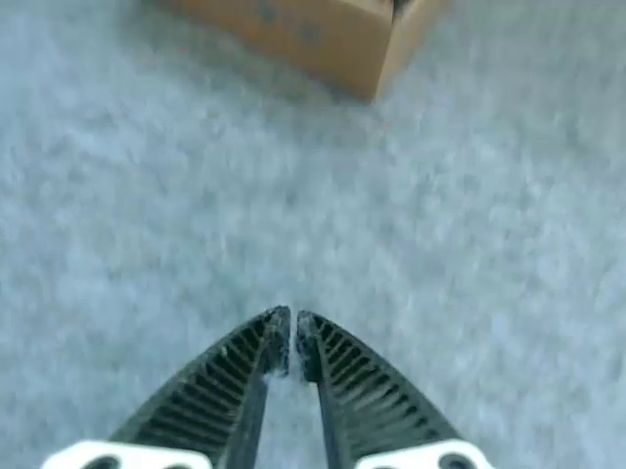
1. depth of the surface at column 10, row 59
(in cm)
Estimated at 21.2 centimeters.
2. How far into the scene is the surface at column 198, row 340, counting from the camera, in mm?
158 millimeters.
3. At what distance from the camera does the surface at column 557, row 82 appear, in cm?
About 22.7 centimeters from the camera.
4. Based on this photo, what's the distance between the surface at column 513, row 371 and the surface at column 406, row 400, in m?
I get 0.088 meters.
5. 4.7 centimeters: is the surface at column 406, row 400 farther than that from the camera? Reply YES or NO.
YES
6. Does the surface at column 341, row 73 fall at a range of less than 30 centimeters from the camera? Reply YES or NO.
YES
